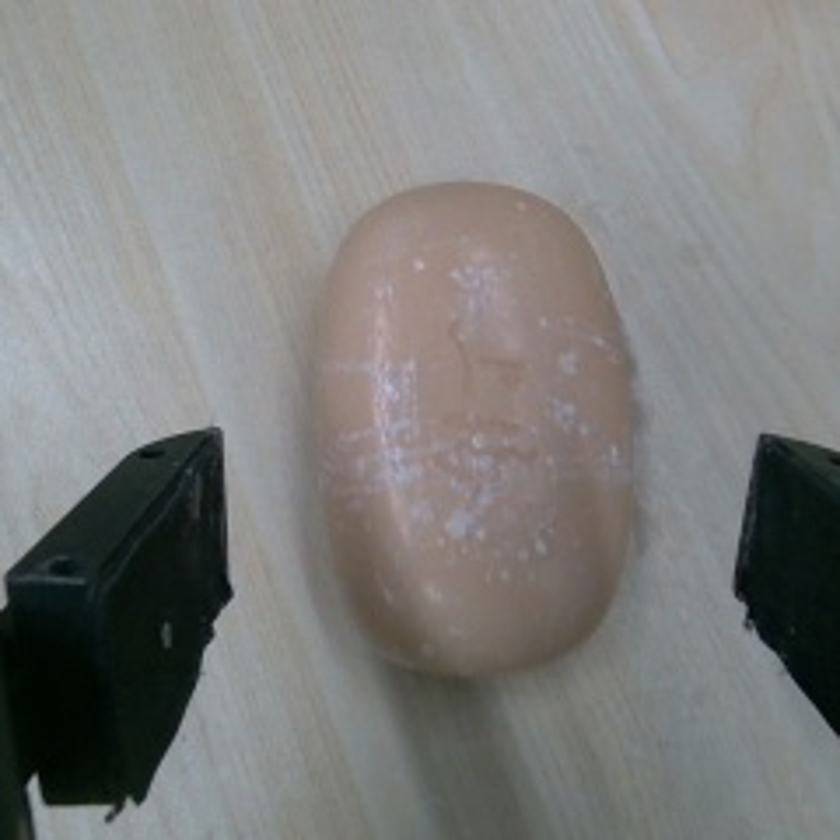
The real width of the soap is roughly 57 millimetres.
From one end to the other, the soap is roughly 89 millimetres.
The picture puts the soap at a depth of 131 millimetres.
